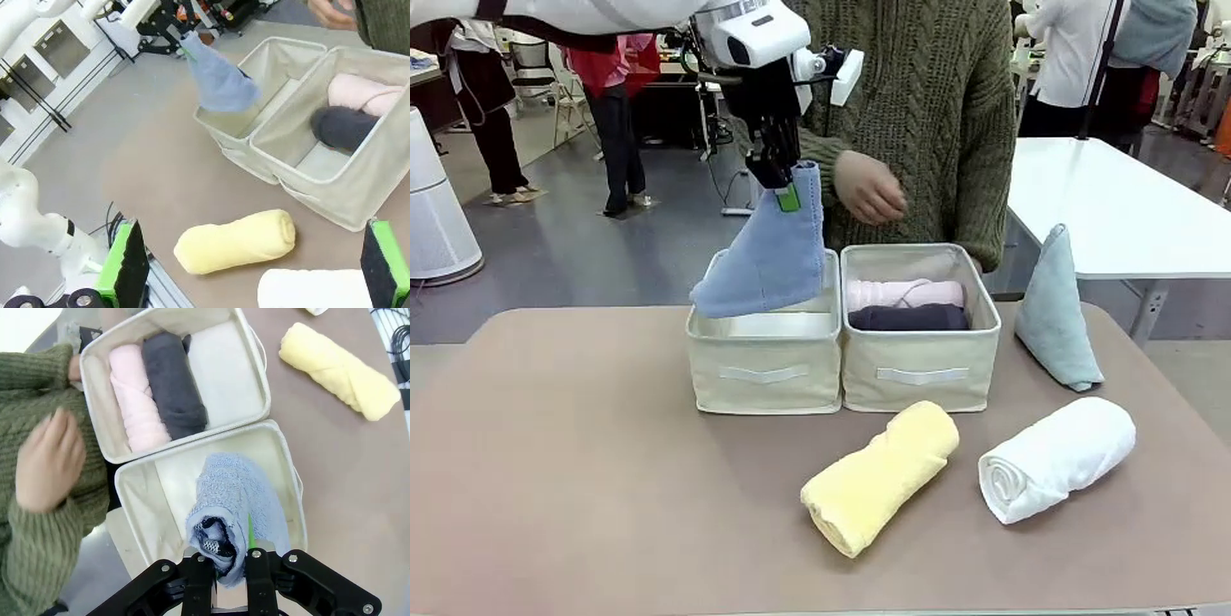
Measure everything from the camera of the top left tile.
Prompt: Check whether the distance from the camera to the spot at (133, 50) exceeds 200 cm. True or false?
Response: True.

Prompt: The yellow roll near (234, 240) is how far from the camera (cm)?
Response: Around 70.6 cm.

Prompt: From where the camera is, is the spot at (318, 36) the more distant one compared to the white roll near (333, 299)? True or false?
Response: True.

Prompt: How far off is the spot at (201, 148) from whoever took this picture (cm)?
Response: The depth is 105.8 cm.

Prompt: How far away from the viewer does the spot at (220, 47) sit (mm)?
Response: It's 3420 mm away.

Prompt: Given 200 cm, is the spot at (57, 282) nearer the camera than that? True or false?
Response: False.

